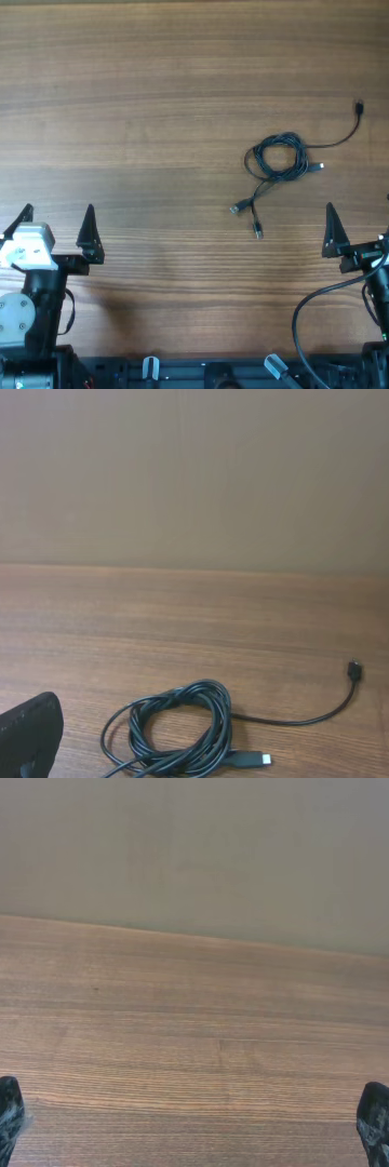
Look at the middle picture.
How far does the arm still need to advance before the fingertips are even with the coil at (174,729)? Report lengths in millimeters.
164 millimeters.
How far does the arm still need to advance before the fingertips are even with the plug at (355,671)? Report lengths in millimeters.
233 millimeters.
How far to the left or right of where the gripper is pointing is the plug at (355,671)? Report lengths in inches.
Right 5.2 inches.
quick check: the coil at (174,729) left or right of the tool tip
Left.
